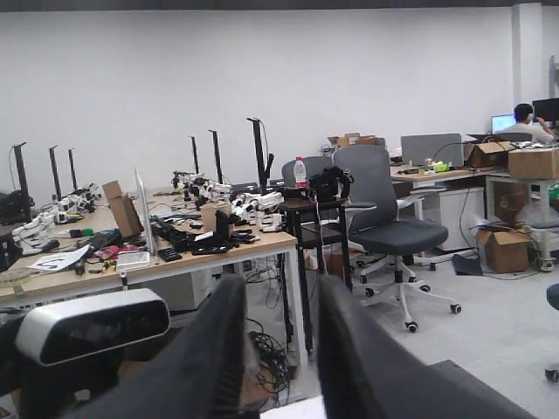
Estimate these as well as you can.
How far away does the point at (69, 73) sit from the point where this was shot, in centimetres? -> 403.0 cm.
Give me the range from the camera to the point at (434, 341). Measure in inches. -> 90.6 in.
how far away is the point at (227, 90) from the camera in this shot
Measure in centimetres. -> 447.7 cm.
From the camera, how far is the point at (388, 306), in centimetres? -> 278.1 cm.
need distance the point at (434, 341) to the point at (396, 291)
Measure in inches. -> 20.4 in.
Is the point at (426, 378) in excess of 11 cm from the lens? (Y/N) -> N.
